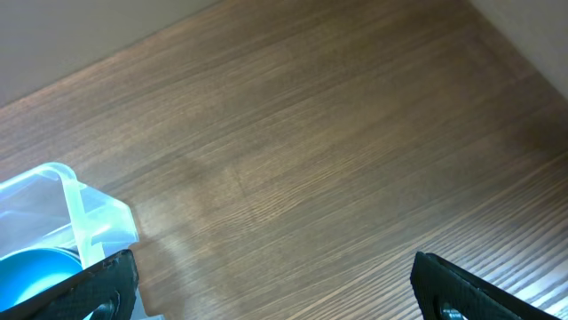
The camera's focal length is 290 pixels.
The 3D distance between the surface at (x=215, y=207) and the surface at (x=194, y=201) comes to 3.2 centimeters.
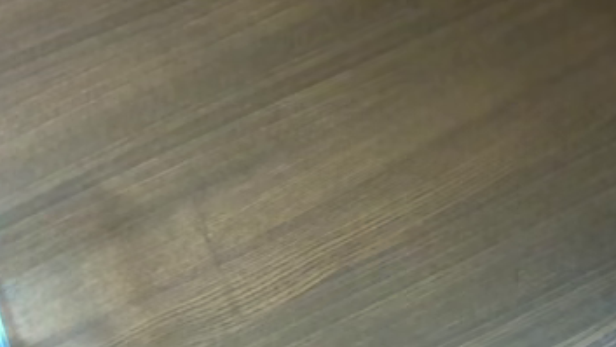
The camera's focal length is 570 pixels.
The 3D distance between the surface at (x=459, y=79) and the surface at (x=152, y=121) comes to 24.9 centimeters.
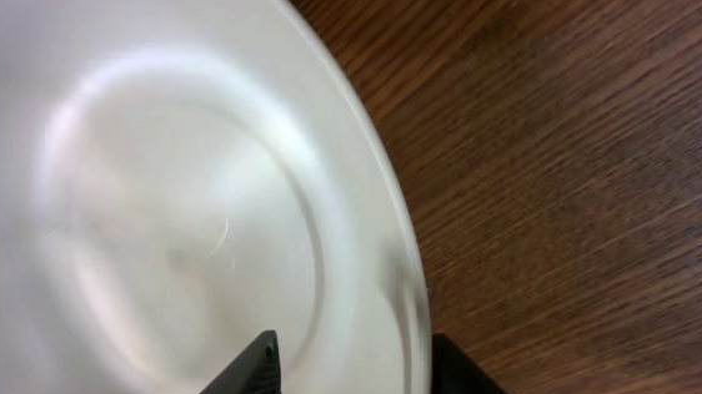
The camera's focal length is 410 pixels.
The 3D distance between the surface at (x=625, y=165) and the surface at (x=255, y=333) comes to 12.3 centimeters.
